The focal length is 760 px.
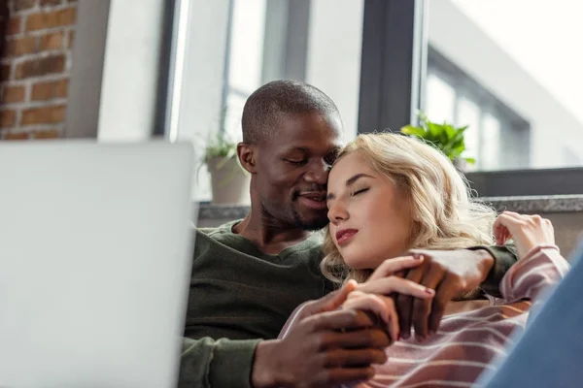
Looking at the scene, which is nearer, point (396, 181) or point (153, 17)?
point (396, 181)

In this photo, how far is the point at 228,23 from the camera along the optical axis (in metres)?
2.95

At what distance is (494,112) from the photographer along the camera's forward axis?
226 centimetres

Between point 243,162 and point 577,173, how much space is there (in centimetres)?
89

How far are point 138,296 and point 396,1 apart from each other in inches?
71.3

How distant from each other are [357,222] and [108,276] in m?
0.66

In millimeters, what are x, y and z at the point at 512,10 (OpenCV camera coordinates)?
(634, -528, 2188)

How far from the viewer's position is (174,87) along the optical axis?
9.05ft

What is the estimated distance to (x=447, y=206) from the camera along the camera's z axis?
139 cm

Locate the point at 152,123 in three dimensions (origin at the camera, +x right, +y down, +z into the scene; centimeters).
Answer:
(-50, -25, 272)

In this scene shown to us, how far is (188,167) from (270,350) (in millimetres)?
426

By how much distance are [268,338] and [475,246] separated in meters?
0.47

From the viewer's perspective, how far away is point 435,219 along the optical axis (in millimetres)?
1328

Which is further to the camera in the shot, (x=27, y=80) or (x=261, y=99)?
(x=27, y=80)

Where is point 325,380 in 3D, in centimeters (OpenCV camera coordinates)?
(4, 23, 95)

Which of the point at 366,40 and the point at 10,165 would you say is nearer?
the point at 10,165

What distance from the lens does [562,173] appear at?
6.57 feet

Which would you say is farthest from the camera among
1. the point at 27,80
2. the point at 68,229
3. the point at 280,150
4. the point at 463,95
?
the point at 27,80

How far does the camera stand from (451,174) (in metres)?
1.43

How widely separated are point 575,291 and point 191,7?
7.95 ft

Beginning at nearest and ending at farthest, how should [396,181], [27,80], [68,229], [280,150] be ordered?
[68,229] < [396,181] < [280,150] < [27,80]

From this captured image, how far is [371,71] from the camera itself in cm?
232

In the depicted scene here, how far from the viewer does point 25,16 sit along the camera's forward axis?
2779 mm
